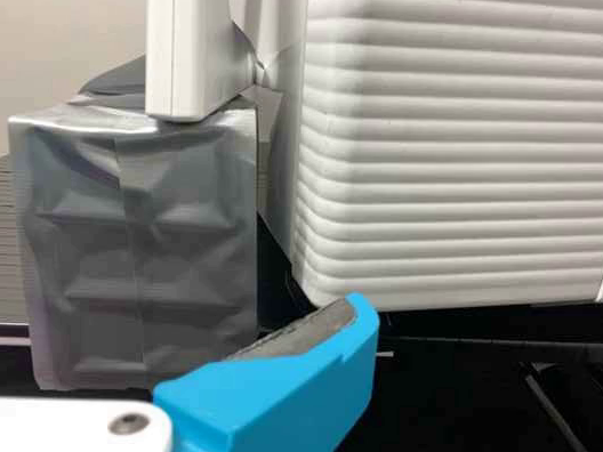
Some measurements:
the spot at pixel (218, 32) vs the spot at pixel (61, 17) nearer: the spot at pixel (218, 32)
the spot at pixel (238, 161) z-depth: 19.4 cm
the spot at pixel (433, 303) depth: 20.6 cm
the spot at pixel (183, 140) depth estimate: 19.1 cm
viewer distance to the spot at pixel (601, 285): 21.5 cm
